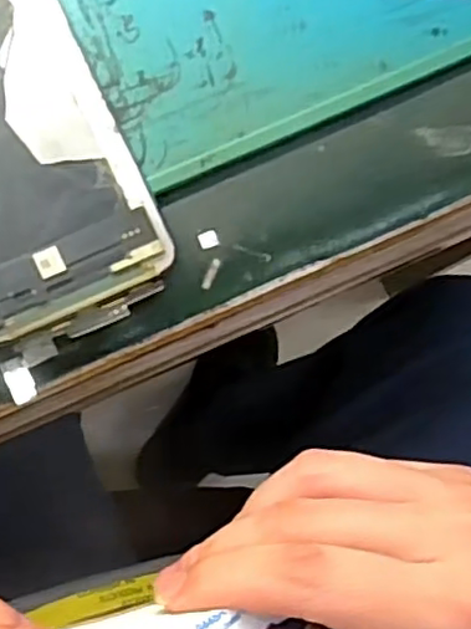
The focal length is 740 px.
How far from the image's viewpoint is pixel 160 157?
0.237 metres

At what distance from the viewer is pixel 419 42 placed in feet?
0.867

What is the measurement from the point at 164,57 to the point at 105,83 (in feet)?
0.069

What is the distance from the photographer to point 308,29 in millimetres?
258

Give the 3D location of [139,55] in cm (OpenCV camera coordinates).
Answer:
(-3.2, -8.0, 24.3)

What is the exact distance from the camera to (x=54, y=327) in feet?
0.704

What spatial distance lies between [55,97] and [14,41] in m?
0.022

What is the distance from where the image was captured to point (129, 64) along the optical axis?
0.241 metres

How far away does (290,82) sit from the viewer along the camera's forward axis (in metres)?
0.252

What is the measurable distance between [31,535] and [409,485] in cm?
32.3

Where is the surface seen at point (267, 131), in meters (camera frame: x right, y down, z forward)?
(0.008, -0.056, 0.247)

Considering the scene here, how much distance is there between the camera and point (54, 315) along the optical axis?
0.216 meters

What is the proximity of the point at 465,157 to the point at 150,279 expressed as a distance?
0.109 m

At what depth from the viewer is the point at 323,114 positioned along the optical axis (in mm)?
253

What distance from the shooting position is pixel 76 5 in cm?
24.1

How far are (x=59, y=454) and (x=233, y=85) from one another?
0.317 m

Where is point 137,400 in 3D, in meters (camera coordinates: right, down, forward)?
(-0.132, 0.115, 0.971)
